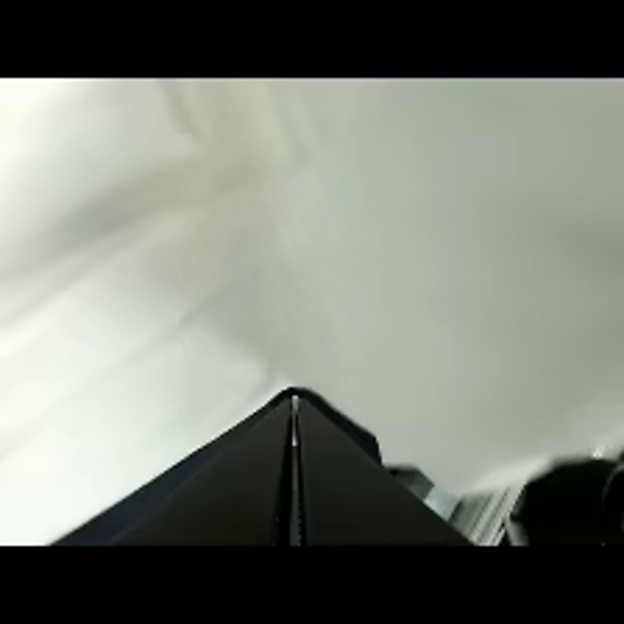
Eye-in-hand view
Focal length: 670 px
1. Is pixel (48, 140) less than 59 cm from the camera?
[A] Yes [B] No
A
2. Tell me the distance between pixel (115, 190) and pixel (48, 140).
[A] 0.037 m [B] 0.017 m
A
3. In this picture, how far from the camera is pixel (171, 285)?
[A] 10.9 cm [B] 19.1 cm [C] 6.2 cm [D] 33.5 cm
D
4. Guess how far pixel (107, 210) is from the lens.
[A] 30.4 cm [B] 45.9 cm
A
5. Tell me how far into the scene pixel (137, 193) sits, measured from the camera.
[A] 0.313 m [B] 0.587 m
A
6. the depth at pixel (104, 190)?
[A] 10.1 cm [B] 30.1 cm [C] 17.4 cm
B
